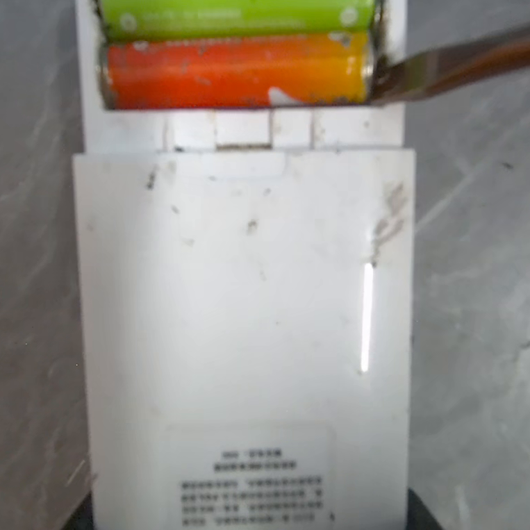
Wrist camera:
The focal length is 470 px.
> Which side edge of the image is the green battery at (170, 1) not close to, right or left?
right
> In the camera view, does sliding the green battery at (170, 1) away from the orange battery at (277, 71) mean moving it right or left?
left
